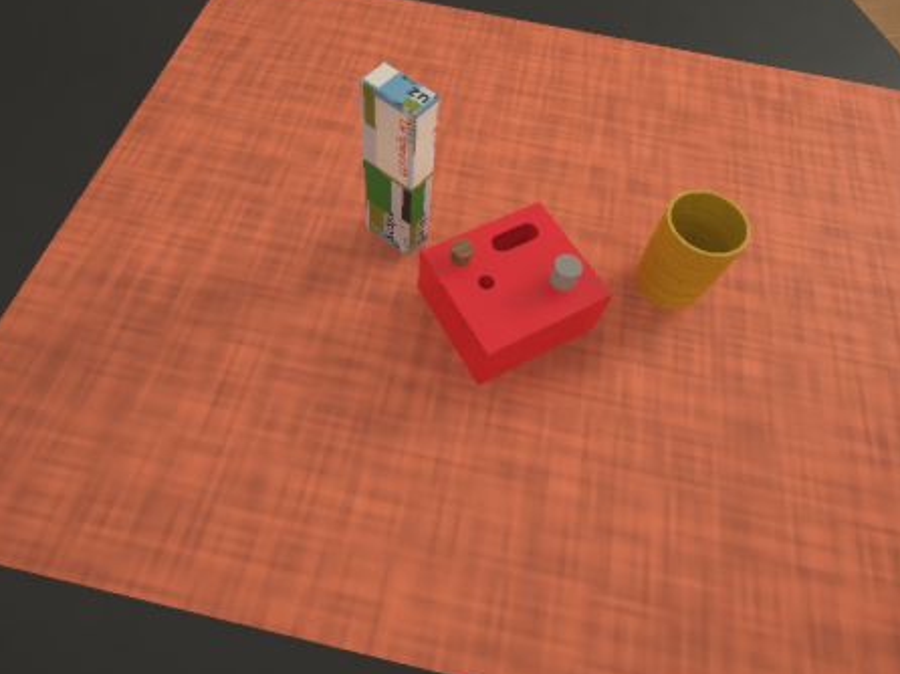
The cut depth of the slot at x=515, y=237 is 1.3 centimetres.
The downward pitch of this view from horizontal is 62 degrees.
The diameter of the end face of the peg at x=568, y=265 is 1.2 centimetres.
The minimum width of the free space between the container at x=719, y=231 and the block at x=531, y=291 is 3.2 centimetres.
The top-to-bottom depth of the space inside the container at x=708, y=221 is 4.0 centimetres.
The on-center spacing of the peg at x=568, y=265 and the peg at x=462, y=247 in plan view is 4.6 centimetres.
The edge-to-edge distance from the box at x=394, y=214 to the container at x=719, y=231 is 10.5 centimetres.
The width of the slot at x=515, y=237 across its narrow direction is 1.0 centimetres.
